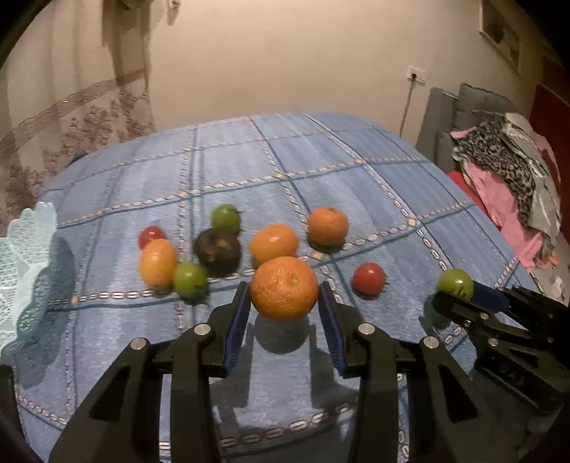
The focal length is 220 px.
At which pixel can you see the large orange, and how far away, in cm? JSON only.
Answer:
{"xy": [284, 287], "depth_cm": 10.5}

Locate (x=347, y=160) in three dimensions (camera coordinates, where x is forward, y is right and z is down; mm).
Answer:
(310, 98, -111)

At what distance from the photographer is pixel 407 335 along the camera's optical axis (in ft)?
0.472

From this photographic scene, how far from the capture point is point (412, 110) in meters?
1.106

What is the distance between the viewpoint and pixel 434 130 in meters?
1.106

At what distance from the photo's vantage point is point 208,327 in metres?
0.074

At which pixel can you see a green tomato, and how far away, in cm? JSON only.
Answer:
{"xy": [455, 281], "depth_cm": 12.5}

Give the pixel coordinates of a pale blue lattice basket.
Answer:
[21,256]

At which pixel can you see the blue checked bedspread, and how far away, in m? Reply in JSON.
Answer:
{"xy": [374, 199], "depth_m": 0.252}

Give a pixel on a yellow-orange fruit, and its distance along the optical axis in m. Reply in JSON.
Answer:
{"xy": [157, 263], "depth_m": 0.150}

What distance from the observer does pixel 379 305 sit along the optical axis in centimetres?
16.4

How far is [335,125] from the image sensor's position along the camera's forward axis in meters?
0.418

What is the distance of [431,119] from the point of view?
109.2 centimetres

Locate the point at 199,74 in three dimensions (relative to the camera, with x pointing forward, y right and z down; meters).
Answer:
(0.771, -0.390, -0.746)

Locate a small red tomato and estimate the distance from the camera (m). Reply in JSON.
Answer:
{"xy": [150, 236], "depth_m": 0.175}

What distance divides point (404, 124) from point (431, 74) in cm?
45.4

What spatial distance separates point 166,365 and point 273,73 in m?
1.142

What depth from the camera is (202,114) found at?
92.1 centimetres

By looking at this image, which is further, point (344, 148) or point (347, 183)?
point (344, 148)

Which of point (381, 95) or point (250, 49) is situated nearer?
point (250, 49)

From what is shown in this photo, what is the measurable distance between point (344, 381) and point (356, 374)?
0.082 m

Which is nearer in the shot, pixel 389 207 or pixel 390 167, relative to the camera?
pixel 389 207

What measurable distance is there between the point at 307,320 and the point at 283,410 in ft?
0.233
